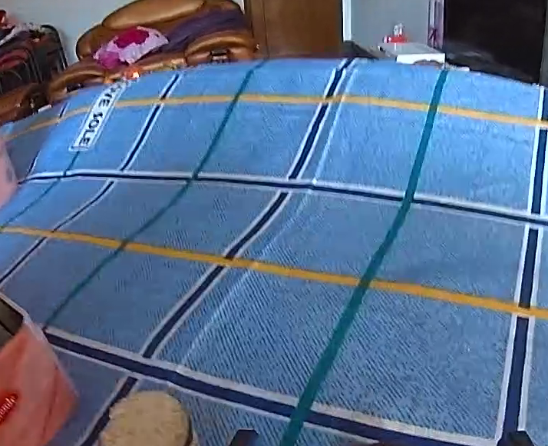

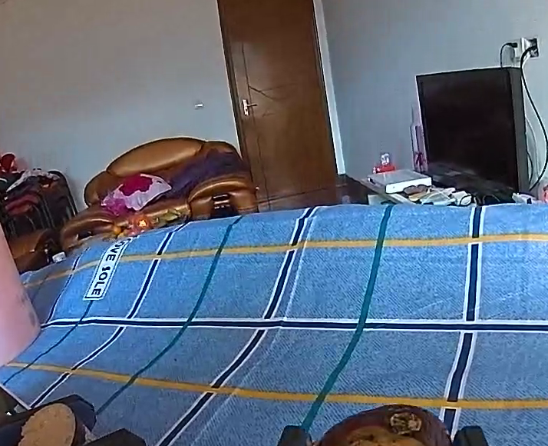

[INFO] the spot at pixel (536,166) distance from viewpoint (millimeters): 1497
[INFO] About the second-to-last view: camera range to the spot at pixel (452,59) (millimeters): 1826
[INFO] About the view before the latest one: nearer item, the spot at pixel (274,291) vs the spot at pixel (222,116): spot at pixel (274,291)
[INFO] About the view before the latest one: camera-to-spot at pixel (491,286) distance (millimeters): 206
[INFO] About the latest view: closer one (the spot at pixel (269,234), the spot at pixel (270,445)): spot at pixel (270,445)
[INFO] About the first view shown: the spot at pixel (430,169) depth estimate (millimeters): 283
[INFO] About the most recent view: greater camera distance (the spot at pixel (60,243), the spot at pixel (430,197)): spot at pixel (60,243)
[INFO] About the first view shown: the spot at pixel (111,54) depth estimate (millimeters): 3162
